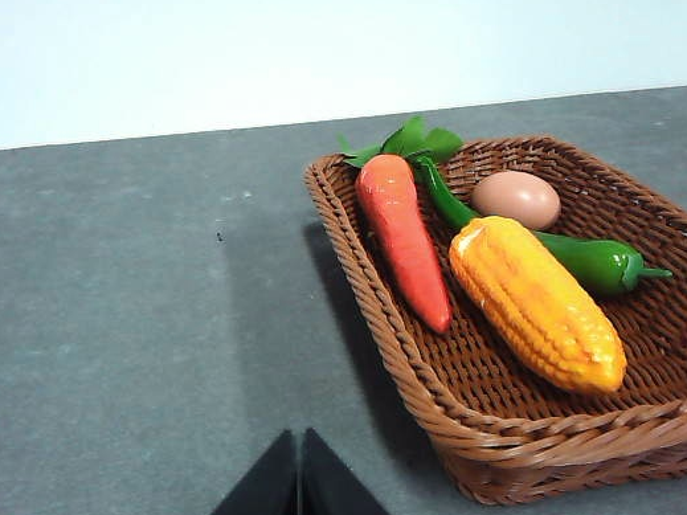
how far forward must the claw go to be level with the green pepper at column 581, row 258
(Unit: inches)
8.9 in
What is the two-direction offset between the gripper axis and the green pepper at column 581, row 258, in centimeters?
15.9 cm right, 2.7 cm down
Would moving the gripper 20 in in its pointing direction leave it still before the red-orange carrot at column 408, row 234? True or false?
false
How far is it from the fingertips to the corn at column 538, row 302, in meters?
0.200 m
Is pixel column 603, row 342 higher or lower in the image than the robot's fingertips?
higher
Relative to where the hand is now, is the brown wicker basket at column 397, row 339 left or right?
right
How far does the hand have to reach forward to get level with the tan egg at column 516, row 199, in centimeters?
29.8 cm
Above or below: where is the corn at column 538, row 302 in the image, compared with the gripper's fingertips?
above
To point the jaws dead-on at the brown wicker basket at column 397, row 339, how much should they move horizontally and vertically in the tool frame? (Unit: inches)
1.6 in right, 1.2 in down
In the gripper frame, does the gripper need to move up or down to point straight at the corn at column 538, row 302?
down
